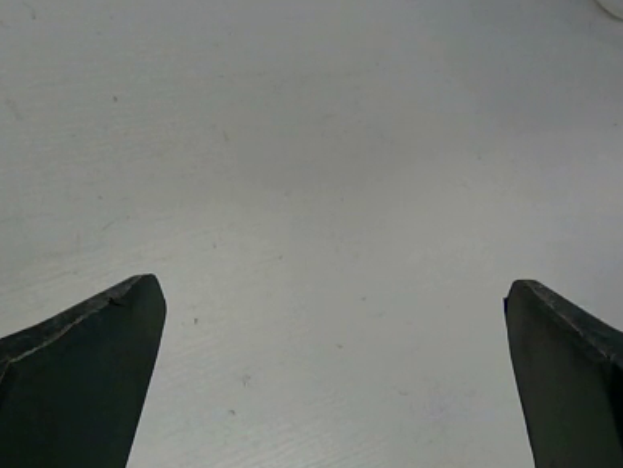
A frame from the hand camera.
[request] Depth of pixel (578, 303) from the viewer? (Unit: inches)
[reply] Roughly 20.4 in from the viewpoint.
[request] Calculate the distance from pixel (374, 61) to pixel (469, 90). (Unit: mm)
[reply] Roughly 94 mm.
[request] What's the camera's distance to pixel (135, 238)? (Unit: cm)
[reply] The depth is 36.0 cm.
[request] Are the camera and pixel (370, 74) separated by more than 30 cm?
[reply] yes
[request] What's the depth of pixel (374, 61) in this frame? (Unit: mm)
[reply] I'd say 477 mm.
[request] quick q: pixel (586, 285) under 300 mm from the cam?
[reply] no
